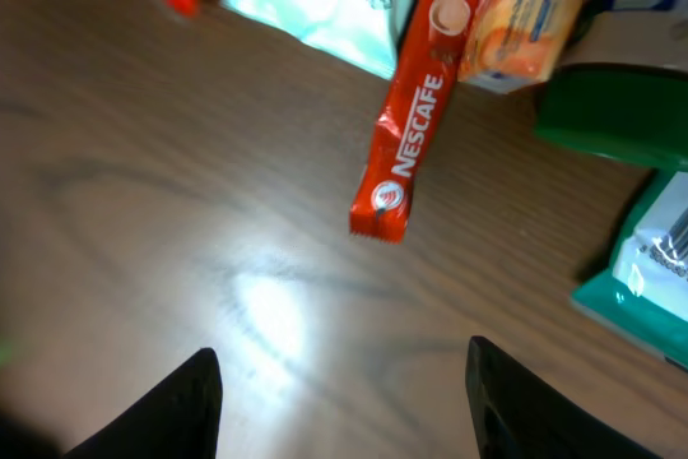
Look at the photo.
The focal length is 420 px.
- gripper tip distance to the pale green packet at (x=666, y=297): 18 centimetres.
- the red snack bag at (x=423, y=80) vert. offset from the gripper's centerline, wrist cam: Up by 5 centimetres.
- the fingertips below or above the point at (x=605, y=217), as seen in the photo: Below.
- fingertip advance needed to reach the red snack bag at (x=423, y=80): 12 centimetres.
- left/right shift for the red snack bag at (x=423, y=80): Right by 4 centimetres.
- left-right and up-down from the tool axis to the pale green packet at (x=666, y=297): Right by 15 centimetres / down by 4 centimetres.
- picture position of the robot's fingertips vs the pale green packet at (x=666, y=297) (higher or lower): Lower.
